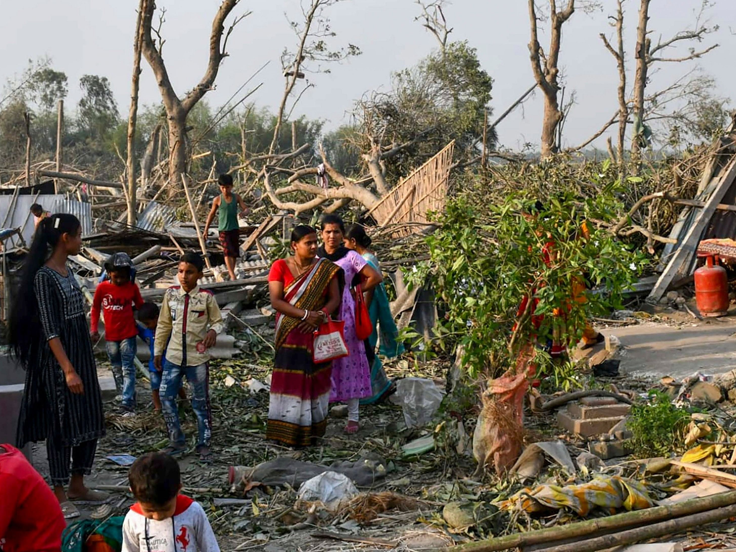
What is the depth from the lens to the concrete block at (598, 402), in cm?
588.7
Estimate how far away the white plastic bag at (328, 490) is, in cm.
464.8
